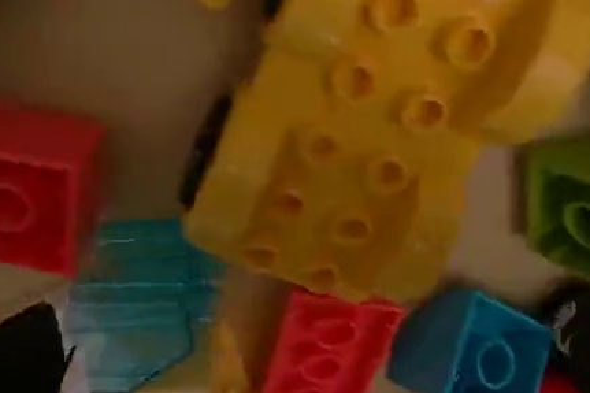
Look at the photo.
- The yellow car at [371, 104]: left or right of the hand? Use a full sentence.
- To bring the tool in line with the yellow car at [371, 104], nudge it right.
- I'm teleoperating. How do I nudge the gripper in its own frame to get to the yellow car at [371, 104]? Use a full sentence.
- In gripper coordinates, the offset from the fingertips to the yellow car at [371, 104] is 0.011 m to the right, 0.031 m up and 0.028 m forward.
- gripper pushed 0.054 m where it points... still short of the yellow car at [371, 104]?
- no
